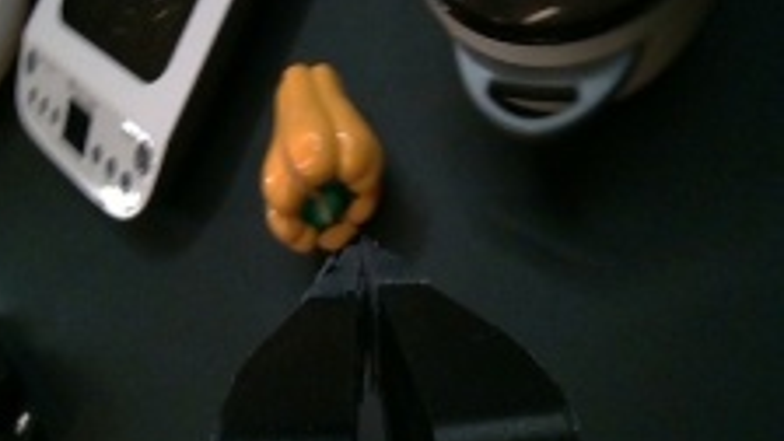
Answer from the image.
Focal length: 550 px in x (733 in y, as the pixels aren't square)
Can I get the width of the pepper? I'd say 0.049m.
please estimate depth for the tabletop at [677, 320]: That's 0.189m.
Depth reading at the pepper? I'd estimate 0.217m.
